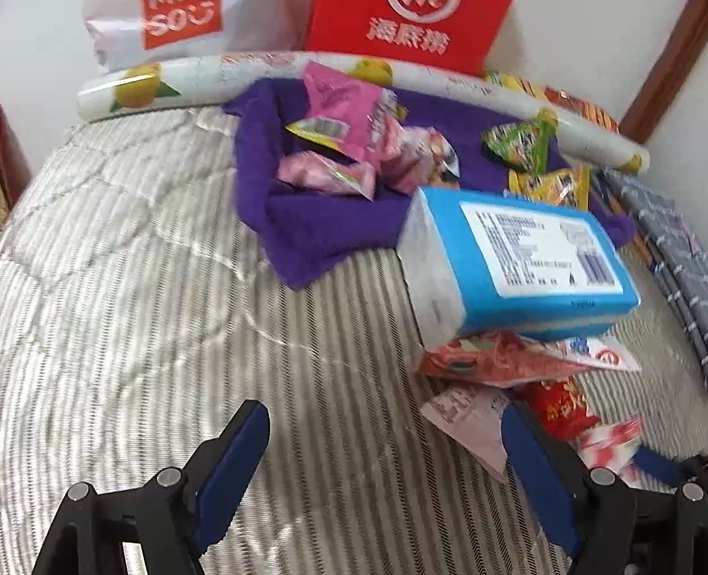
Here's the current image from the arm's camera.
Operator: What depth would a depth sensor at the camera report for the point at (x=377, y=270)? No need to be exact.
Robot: It's about 9 in away.
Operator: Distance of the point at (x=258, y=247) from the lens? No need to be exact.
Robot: It's roughly 9 in from the lens.
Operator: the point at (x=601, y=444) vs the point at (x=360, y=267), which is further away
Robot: The point at (x=360, y=267), it's more distant.
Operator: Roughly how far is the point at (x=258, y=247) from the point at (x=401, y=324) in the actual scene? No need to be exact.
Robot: About 4 in.
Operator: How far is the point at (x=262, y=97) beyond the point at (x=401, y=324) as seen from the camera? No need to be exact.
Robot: Close to 3 in.
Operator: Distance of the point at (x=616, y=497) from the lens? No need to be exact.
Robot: Looks like 2 in.
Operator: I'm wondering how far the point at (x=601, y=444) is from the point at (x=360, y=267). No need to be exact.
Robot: Just about 7 in.
